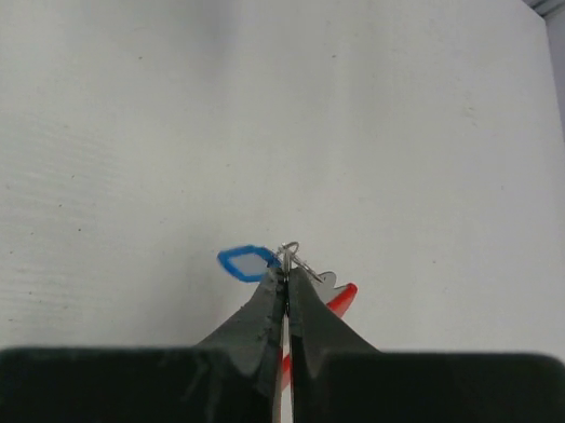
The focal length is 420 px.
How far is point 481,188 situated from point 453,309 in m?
0.15

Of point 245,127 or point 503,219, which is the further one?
point 503,219

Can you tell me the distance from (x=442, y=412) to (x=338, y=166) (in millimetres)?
325

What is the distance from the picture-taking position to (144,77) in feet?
0.91

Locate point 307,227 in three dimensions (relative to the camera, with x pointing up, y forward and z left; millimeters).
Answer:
(-12, 316, -19)

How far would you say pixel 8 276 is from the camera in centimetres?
20.9

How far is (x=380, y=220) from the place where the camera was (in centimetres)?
36.0

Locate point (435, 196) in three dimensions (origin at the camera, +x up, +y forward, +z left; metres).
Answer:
(0.014, 0.410, -0.151)

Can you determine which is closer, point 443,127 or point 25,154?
point 25,154

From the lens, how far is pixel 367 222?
1.154 ft

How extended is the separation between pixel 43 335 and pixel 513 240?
0.46 meters

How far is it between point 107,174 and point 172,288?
77 millimetres

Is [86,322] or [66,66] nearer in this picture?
[86,322]

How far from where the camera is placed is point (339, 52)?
388 millimetres

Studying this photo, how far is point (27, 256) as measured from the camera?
0.22m

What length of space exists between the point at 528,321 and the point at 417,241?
7.24 inches

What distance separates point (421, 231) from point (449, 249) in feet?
0.14

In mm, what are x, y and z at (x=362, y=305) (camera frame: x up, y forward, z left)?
(-74, 325, -63)

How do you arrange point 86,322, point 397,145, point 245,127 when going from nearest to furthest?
point 86,322 → point 245,127 → point 397,145

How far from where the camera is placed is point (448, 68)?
485 millimetres

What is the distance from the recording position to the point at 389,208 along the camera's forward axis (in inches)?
14.56

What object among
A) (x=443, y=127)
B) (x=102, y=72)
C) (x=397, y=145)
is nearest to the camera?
(x=102, y=72)

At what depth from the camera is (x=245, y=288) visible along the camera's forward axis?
0.906 feet
